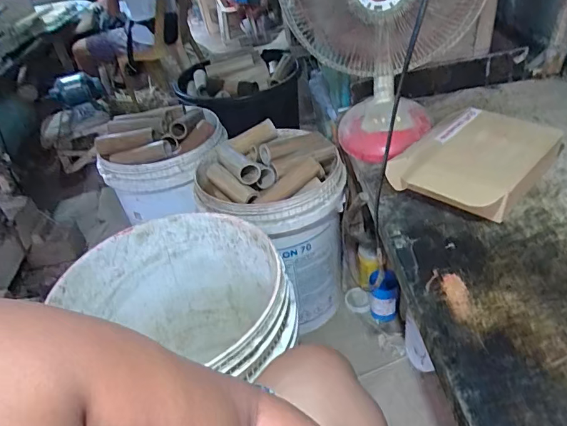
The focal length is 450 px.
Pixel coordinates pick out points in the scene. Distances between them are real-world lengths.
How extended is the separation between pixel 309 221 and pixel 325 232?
0.104 metres

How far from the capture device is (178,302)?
103.7 cm

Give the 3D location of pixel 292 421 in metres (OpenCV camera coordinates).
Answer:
(0.008, 0.185, 0.397)

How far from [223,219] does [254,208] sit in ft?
0.426

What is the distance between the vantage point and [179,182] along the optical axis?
1.281 metres

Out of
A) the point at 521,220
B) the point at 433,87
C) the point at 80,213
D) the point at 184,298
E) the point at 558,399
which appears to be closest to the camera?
the point at 558,399

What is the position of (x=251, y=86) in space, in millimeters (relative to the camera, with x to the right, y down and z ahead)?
(-107, -428, 1514)

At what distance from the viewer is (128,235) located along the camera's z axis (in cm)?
90.6

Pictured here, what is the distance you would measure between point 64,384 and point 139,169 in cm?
108.4

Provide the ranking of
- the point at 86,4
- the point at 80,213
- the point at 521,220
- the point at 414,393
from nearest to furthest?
the point at 521,220, the point at 414,393, the point at 80,213, the point at 86,4

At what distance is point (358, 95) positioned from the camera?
1.260 m

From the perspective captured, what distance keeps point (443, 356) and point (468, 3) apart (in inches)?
24.83

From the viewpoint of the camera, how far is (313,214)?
1.072 m

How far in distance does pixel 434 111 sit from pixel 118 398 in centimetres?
110.5

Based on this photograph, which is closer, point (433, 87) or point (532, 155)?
point (532, 155)

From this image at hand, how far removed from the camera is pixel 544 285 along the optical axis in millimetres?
703

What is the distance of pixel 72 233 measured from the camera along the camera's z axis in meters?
1.813

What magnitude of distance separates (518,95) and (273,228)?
773 millimetres

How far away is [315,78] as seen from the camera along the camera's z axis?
1.754 m

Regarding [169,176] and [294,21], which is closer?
[294,21]

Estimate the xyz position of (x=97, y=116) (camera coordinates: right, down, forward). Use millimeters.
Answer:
(-915, -475, 2202)

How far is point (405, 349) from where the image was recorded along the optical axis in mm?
1197
